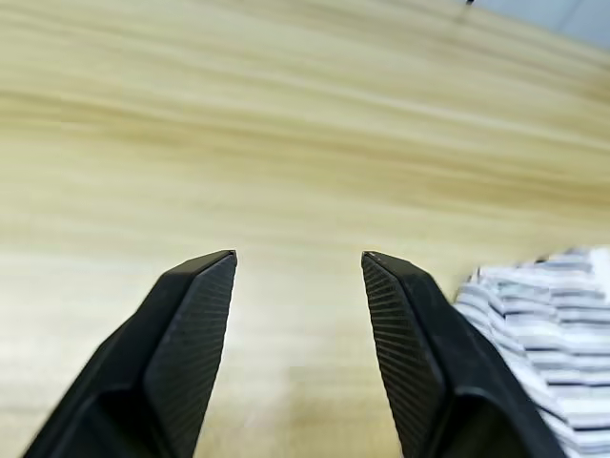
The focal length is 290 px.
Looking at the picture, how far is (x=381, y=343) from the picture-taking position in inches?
3.16

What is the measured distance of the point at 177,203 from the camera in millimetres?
161

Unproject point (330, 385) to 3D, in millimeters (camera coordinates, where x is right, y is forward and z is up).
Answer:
(10, 125, -61)

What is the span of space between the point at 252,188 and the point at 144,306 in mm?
127

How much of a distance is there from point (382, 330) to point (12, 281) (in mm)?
151

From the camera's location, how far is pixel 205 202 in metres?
0.166

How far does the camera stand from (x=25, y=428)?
0.094 metres

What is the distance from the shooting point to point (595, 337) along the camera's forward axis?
0.531 feet

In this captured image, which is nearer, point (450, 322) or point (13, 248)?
point (450, 322)

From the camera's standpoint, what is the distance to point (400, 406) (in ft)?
0.218

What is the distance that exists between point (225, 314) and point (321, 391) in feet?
0.197

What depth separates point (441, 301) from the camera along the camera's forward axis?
64 mm

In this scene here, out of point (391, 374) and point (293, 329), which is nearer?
point (391, 374)

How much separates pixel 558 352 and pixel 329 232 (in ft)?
0.448

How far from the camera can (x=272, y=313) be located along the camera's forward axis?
13.7 cm

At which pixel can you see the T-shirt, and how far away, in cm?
(543, 315), 16.2 cm

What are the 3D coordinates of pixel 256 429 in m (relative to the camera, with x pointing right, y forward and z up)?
(-0.019, 0.110, -0.071)

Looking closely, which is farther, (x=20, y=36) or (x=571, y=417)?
(x=20, y=36)
